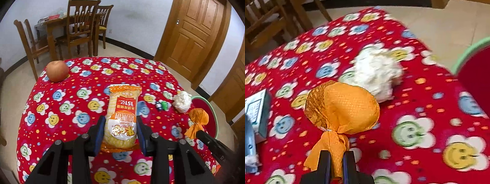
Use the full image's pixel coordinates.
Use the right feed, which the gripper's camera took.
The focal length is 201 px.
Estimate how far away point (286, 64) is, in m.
0.375
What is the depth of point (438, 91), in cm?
19.4
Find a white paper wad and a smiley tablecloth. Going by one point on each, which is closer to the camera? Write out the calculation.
White paper wad: pixel (377, 74), depth ≈ 19.2 cm
Smiley tablecloth: pixel (424, 142), depth ≈ 16.6 cm
Compare the depths: 16.6 < 19.2
Closer to the camera: smiley tablecloth
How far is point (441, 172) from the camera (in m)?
0.141
